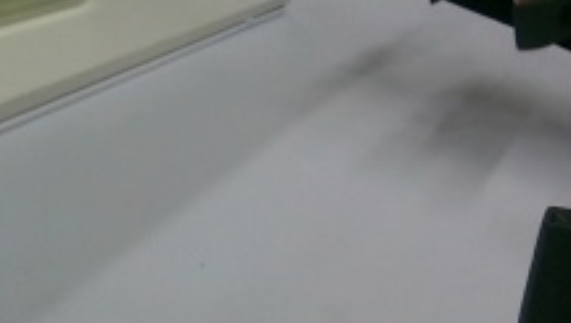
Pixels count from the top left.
Q: depth from camera for the spot at 416,123
Answer in m.
A: 0.36 metres
Q: Calculate the distance from the spot at 112,152 to the spot at 485,181. Answer in m.
A: 0.19 metres
Q: Compare the depth of the spot at 112,152 and the spot at 138,83; which is closer to the camera?
A: the spot at 112,152
Q: Estimate the camera's range to the spot at 207,128. Answer in m.
A: 0.29 metres
